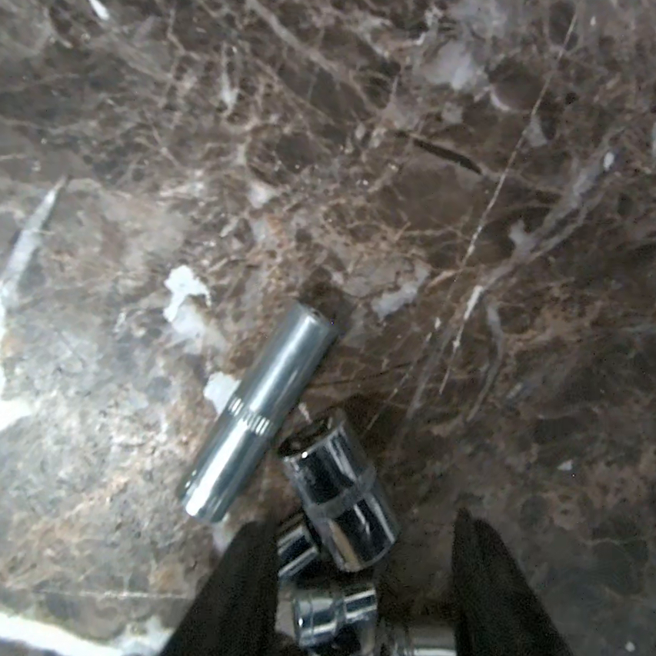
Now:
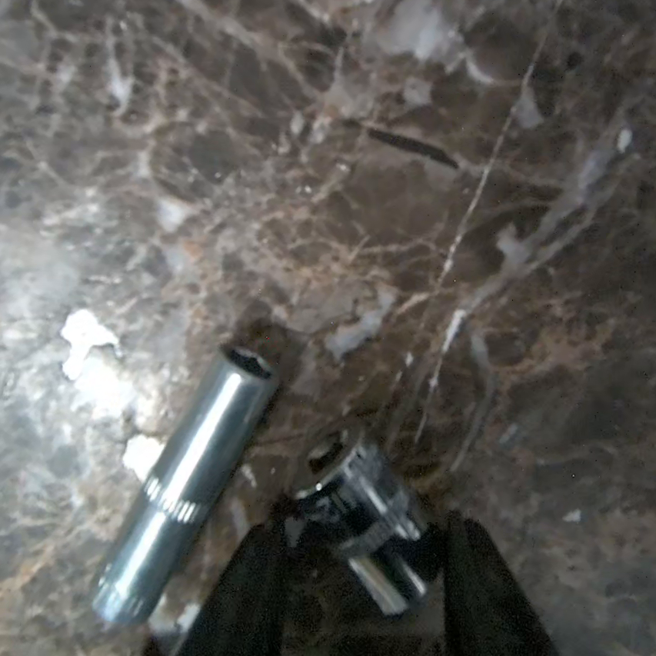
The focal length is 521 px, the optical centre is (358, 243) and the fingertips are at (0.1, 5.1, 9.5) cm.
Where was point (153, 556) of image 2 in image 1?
[233, 461]
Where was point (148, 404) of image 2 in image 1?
[228, 346]
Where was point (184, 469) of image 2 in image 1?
[262, 390]
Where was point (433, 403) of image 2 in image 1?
[455, 361]
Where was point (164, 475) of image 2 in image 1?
[245, 396]
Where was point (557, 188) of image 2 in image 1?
[556, 194]
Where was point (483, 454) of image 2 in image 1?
[494, 406]
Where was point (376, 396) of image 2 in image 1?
[410, 352]
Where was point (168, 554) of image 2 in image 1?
[245, 461]
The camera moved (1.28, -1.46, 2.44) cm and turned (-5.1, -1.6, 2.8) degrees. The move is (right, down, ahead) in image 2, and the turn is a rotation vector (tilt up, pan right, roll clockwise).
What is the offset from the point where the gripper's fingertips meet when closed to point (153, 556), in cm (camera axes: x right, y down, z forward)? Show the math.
Same point in image 1: (233, 461)
Lens distortion: small
Without the rotation = (233, 461) rotated by (5.1, 1.6, -2.8) degrees = (261, 412)
Shift in y = 412 - 556 = -144 px
Pixels from centre = 412 - 243 = 169 px
Depth = (focal length · move down - pixels from centre · move ahead) / shift = (521 · (-1.46) - 169 · 2.44) / (-144) = (-760.66 - 412.36) / (-144) = -1173.02 / (-144) = 8.1 cm
Right of the camera ≈ -3.2 cm
Down from the camera ≈ 4.6 cm
Offset = (right, down, depth) - fingertips = (-3.2, 4.6, 8.1) - (0.1, 5.1, 9.5) = (-3.3, -0.5, -1.4) cm
Between the fingers? maybe
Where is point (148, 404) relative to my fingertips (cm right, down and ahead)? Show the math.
Same point in image 1: (228, 346)
Lens distortion: small
Without the rotation = (228, 346) rotated by (5.1, 1.6, -2.8) degrees = (249, 304)
Shift in x = 249 - 148 = 101 px
Pixels from centre = 249 - 358 = -109 px
Depth = (focal length · move right - pixels from centre · move ahead) / shift = (521 · 1.28 - (-109) · 2.44) / 101 = (666.88 - (-265.96)) / 101 = 932.84 / 101 = 9.2 cm
Right of the camera ≈ -3.7 cm
Down from the camera ≈ 2.7 cm
Offset = (right, down, depth) - fingertips = (-3.7, 2.7, 9.2) - (0.1, 5.1, 9.5) = (-3.8, -2.4, -0.3) cm
Between the fingers? no
